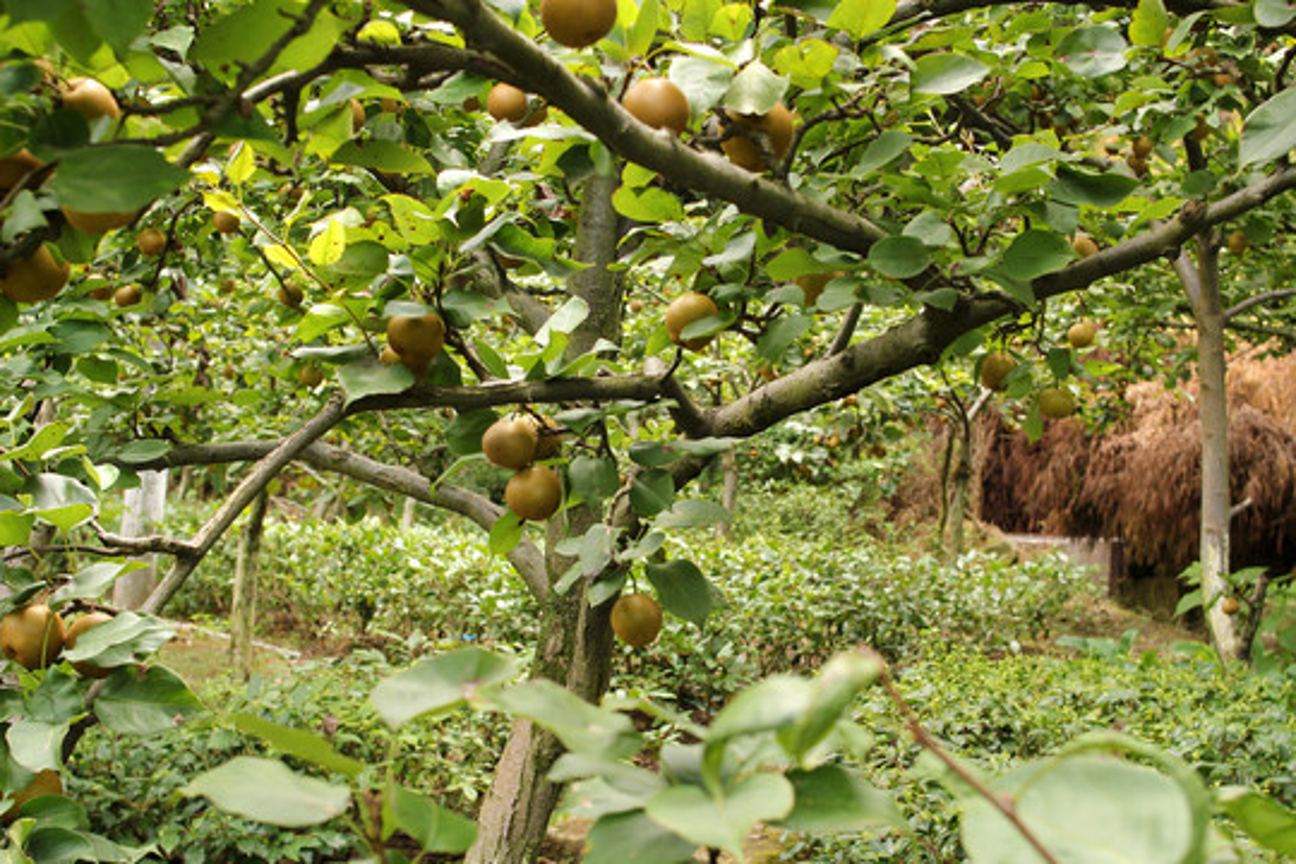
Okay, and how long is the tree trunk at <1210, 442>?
5.0 feet.
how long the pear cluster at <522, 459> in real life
0.4 feet.
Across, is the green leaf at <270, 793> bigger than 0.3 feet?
No.
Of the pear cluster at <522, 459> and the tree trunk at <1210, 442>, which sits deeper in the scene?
The tree trunk.
